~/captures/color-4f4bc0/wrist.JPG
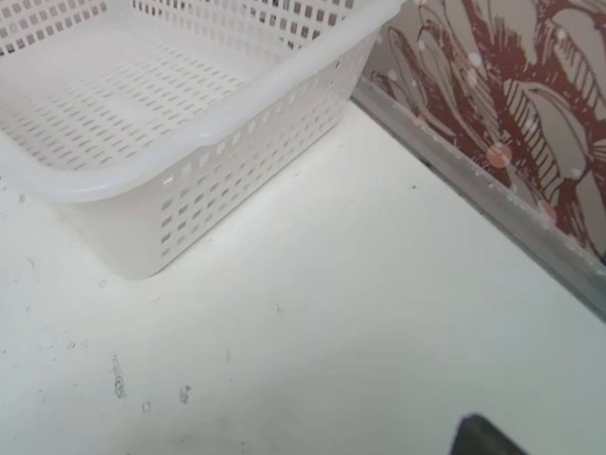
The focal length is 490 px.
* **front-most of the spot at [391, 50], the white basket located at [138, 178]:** The white basket located at [138, 178]
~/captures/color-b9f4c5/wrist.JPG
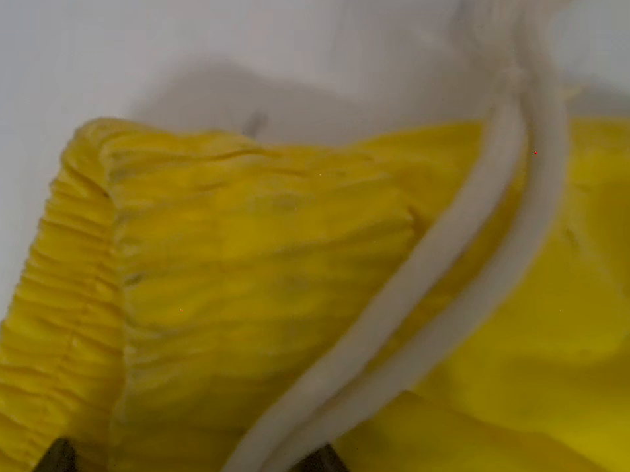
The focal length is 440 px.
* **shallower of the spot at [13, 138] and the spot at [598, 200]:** The spot at [13, 138]
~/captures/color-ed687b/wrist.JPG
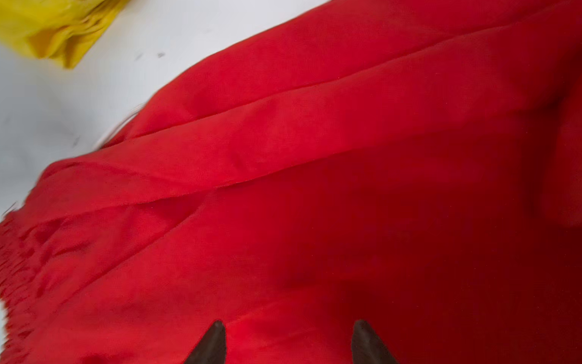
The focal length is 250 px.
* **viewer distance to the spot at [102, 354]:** 0.143 m
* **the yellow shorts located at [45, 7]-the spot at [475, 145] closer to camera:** The spot at [475, 145]
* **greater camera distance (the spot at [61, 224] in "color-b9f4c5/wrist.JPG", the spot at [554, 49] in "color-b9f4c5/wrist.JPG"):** The spot at [554, 49] in "color-b9f4c5/wrist.JPG"
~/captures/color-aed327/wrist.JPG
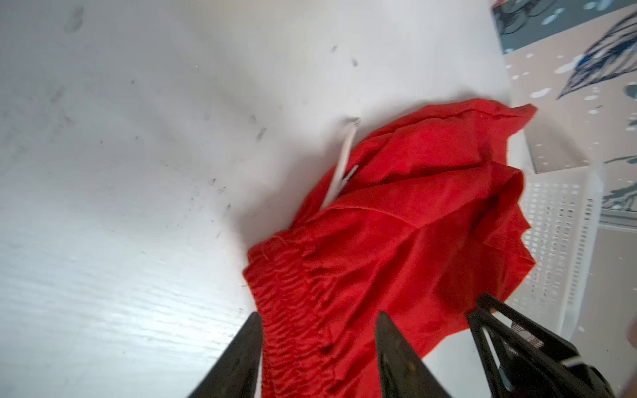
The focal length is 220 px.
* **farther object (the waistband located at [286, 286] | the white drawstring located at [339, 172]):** The white drawstring
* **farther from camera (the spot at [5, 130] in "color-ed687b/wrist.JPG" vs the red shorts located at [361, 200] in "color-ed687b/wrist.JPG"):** The spot at [5, 130] in "color-ed687b/wrist.JPG"
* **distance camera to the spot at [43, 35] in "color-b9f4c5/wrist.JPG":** 0.083 m
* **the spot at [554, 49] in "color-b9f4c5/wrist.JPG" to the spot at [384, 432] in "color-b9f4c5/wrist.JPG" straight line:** 0.089 m
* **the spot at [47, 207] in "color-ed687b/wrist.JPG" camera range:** 0.172 m
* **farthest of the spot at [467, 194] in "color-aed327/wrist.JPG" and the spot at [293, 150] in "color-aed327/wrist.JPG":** The spot at [467, 194] in "color-aed327/wrist.JPG"
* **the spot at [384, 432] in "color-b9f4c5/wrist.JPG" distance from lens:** 0.099 m
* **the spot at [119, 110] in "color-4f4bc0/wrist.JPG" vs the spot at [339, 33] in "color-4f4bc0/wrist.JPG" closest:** The spot at [339, 33] in "color-4f4bc0/wrist.JPG"
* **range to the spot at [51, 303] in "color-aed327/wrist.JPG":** 0.110 m
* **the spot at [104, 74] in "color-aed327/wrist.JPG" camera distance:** 0.111 m
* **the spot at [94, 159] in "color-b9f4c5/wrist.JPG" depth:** 0.081 m
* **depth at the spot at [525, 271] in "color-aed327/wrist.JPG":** 0.383 m
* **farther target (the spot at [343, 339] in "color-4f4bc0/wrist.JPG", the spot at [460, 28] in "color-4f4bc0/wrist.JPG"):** The spot at [460, 28] in "color-4f4bc0/wrist.JPG"
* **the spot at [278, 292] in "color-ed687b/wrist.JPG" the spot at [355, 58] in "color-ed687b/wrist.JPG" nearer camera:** The spot at [278, 292] in "color-ed687b/wrist.JPG"
